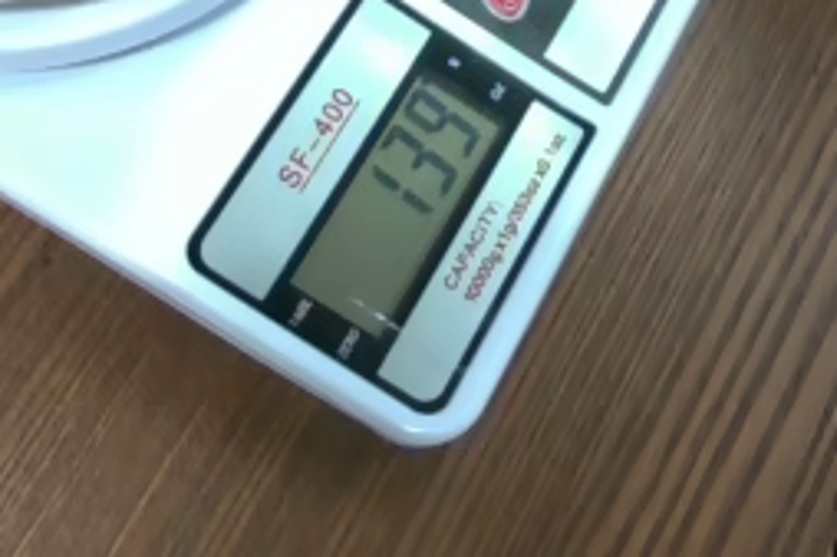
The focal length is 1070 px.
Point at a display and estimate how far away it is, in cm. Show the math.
Location: (367, 255)
Edges: (335, 312), (461, 99)
Apparent size = sqrt((461 - 335)^2 + (312 - 99)^2) = 247 px
Physical size ≈ 4.9 cm
Distance = focal length * physical size / apparent size = 1070 * 4.9 / 247 = 21.2 cm
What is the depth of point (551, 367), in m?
0.219
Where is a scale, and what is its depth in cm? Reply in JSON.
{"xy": [314, 117], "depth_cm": 20.8}
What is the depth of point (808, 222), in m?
0.235
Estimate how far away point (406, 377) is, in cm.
19.8
